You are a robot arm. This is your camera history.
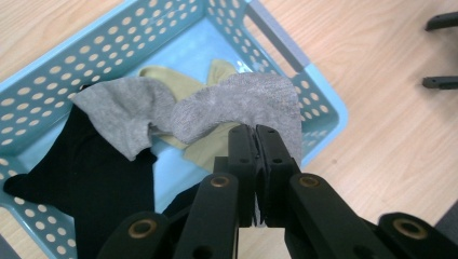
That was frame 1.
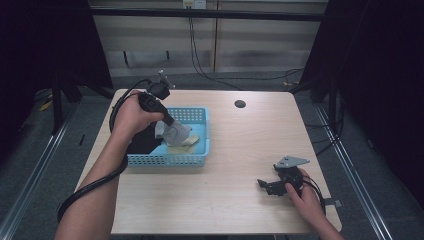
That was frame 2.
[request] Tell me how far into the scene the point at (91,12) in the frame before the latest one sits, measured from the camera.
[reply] 282mm.
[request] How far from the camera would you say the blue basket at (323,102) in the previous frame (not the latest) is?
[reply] 224mm.
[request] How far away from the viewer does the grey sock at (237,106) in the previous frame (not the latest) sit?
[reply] 130mm.
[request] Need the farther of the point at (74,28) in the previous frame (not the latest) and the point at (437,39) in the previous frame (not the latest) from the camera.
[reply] The point at (437,39) in the previous frame (not the latest).
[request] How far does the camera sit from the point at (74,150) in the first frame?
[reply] 242mm.
